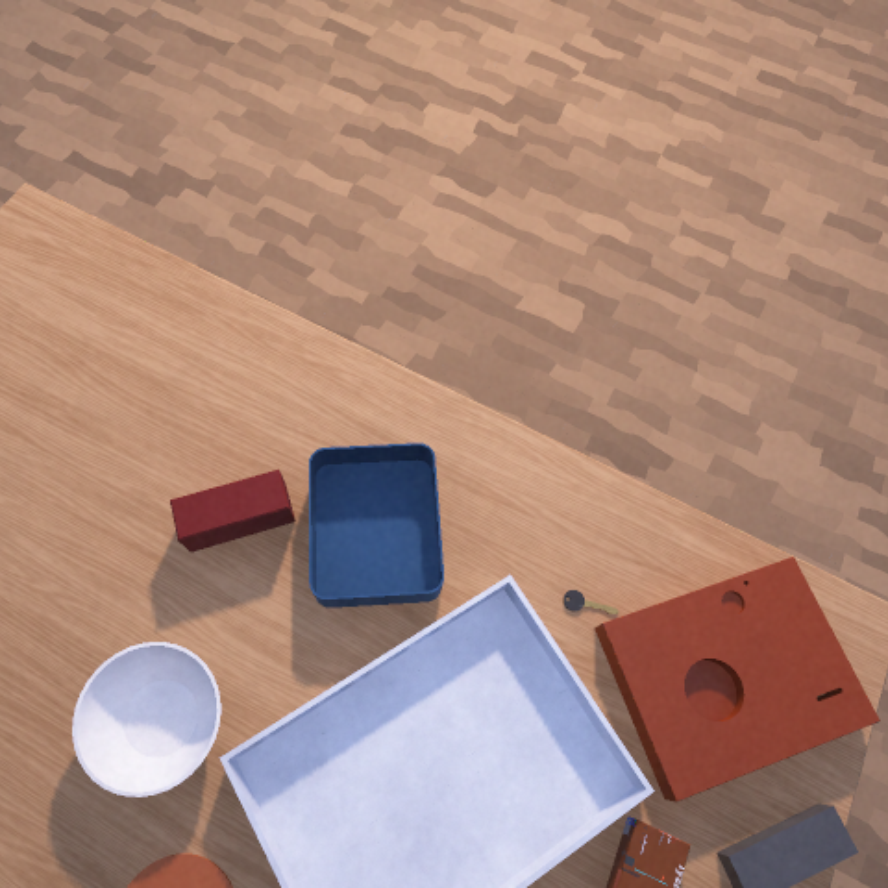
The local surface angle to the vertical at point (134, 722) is 88°.
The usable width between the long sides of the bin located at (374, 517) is 10.9 cm.
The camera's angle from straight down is 22°.
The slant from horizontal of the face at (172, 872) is 0°.
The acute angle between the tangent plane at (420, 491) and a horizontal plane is 0°.
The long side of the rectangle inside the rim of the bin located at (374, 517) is 13.2 cm.
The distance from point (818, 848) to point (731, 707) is 11.3 cm.
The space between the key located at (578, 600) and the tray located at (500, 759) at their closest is 3.4 cm.
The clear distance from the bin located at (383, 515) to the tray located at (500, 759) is 2.1 cm.
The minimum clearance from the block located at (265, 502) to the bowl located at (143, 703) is 8.3 cm.
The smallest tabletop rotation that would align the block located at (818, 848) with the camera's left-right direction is 22°.
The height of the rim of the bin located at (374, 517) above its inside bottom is 3.8 cm.
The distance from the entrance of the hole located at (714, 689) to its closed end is 1.5 cm.
